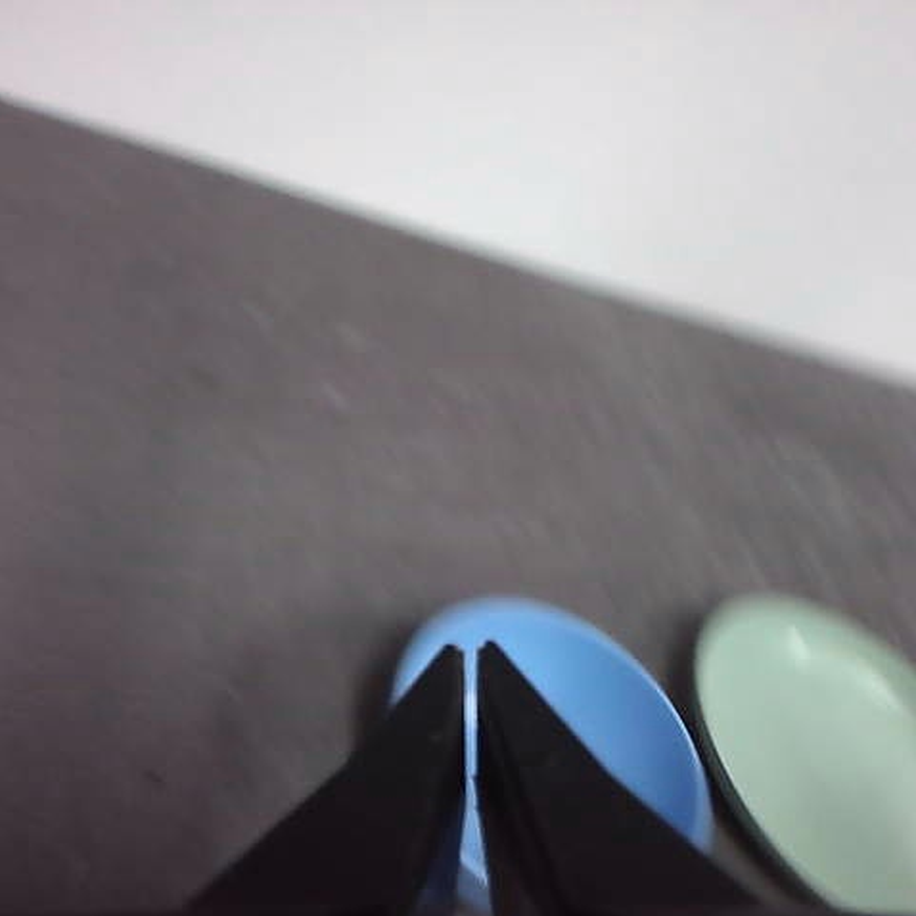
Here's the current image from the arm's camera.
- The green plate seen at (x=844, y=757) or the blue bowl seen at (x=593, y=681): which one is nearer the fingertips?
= blue bowl
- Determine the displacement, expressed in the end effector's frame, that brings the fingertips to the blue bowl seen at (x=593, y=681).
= right by 5.5 cm / down by 16.6 cm / forward by 23.7 cm
